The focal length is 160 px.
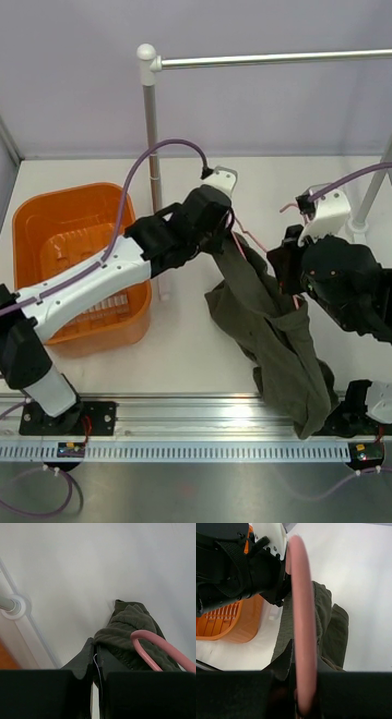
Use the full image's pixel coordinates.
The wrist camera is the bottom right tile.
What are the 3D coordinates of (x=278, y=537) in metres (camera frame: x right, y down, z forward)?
(-0.019, -0.103, 0.197)

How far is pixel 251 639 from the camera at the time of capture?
21.70 inches

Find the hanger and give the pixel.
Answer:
(300, 612)

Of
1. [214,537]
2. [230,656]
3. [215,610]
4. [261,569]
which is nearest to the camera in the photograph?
[214,537]

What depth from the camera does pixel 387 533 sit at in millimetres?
585

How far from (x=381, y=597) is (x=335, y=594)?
0.147m

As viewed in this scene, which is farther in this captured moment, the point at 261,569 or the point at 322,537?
the point at 322,537

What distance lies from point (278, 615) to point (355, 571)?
0.314 metres

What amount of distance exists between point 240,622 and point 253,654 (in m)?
0.161

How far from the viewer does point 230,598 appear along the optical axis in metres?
0.197

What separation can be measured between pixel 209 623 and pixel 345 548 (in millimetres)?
582

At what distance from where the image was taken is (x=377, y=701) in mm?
29

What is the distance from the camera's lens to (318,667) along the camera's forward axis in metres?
0.083

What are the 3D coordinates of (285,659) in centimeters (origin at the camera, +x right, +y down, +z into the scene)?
(-0.5, 2.3, 9.7)

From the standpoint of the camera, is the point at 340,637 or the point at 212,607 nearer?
the point at 212,607

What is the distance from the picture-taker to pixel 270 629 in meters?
0.558

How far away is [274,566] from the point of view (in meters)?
0.223

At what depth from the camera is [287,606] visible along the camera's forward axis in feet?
0.889
